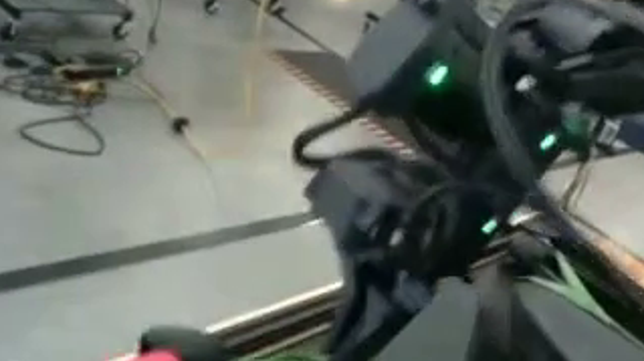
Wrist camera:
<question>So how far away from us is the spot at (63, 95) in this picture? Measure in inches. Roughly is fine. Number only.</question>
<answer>110</answer>
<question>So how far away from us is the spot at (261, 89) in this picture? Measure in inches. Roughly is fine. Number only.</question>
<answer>133</answer>
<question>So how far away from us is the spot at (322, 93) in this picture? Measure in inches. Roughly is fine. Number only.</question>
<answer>140</answer>
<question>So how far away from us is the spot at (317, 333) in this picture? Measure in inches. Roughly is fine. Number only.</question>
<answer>23</answer>
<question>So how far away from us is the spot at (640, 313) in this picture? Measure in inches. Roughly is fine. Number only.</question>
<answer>29</answer>
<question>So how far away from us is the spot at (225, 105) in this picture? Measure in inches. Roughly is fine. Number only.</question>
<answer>122</answer>
